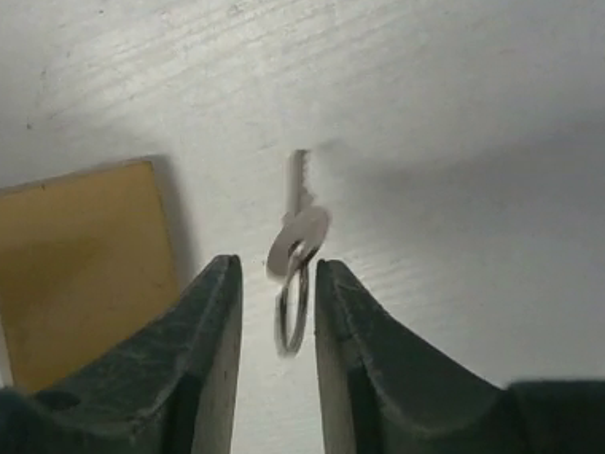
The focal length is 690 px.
Along the camera's viewing axis, the surface at column 347, row 5 is eighteen centimetres out.
The actual distance between the surface at column 347, row 5 and the surface at column 508, row 64 is close to five centimetres.
From the surface at column 347, row 78 to the surface at column 50, row 180 it is nine centimetres.
A straight line from the surface at column 85, row 3 to the surface at column 589, row 23 would be fourteen centimetres long.
